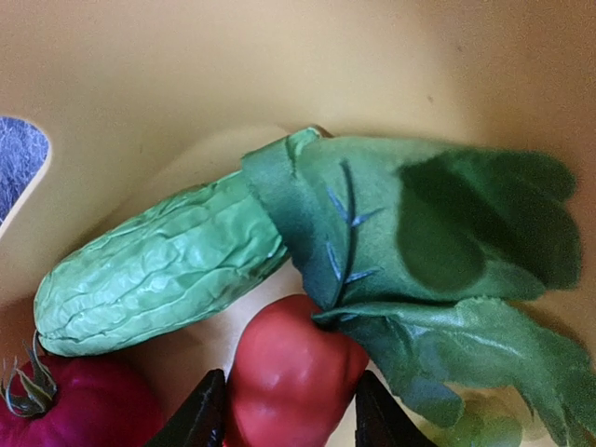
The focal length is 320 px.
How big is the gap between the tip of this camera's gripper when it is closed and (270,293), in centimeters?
3.6

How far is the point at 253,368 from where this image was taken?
0.262 feet

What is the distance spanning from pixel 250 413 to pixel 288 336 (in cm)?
2.5

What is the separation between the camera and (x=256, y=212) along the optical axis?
0.080m

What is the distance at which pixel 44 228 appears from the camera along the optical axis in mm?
80

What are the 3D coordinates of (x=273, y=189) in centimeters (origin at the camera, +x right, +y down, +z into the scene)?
(-0.4, -0.8, 7.8)

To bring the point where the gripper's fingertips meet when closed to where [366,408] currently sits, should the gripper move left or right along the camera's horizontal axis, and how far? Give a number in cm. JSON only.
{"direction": "right", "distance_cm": 2.1}

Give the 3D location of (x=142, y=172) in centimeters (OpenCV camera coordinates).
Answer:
(-4.8, -1.7, 9.6)

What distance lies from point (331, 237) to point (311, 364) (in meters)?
0.033

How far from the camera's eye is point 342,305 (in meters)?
0.076

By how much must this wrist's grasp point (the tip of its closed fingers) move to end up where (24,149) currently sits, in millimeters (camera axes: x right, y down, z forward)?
(-147, -93, 38)

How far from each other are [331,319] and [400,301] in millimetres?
20

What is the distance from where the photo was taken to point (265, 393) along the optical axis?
77 mm

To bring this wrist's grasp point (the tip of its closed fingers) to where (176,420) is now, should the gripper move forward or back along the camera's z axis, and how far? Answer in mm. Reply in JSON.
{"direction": "back", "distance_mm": 30}

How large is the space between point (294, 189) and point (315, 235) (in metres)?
0.012

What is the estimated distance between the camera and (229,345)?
0.398 ft

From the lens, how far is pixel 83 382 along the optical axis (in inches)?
3.37

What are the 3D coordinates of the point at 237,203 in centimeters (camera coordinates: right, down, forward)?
(-1.3, -0.5, 8.0)

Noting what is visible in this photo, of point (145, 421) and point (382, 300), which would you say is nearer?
point (382, 300)

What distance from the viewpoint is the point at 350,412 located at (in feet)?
0.372

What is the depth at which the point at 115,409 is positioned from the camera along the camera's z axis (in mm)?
85

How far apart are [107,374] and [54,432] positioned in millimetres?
31
